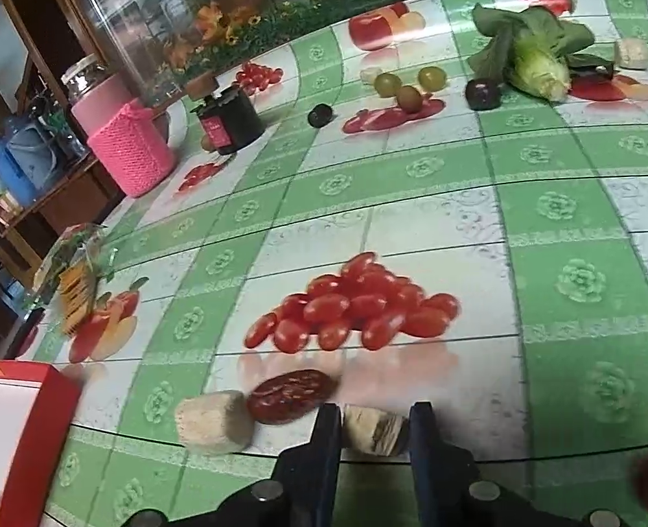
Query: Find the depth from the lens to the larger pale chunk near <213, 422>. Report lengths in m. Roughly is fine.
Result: 0.13
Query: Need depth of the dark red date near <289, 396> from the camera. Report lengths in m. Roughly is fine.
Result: 0.13
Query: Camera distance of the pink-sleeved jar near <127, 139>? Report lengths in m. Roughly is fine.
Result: 0.40
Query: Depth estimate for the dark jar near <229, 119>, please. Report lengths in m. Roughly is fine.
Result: 0.38
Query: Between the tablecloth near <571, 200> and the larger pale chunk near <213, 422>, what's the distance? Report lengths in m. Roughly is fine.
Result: 0.18
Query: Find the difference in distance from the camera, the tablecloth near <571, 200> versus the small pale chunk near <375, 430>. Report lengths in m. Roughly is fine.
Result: 0.05
